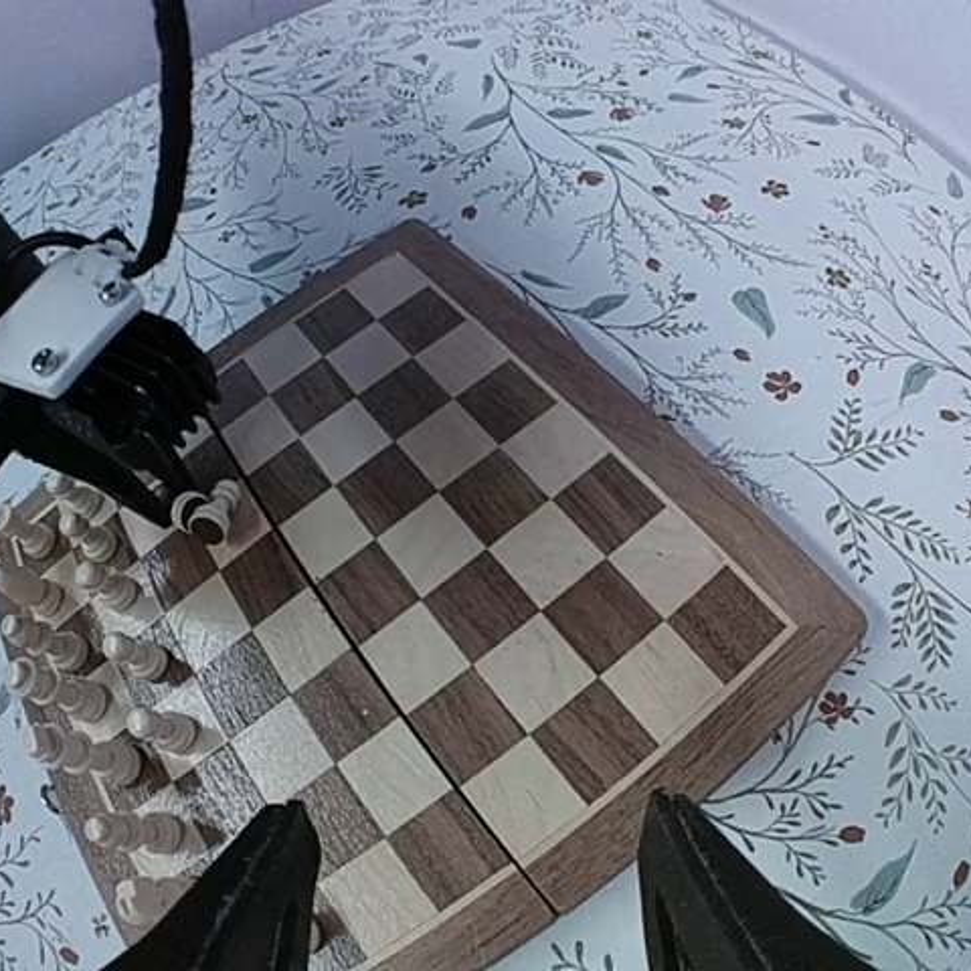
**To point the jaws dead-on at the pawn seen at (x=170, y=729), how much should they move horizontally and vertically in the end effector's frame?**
Go 10.6 centimeters to the left and 8.8 centimeters down.

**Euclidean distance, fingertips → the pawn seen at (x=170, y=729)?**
17.0 centimeters from the fingertips.

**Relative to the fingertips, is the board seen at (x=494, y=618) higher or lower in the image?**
The board seen at (x=494, y=618) is higher in the image.

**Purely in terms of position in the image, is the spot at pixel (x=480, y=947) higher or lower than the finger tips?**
The spot at pixel (x=480, y=947) is lower in the image.

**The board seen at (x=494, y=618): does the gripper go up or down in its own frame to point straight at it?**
It's down.

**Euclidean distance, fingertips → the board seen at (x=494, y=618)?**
14.0 centimeters from the fingertips.

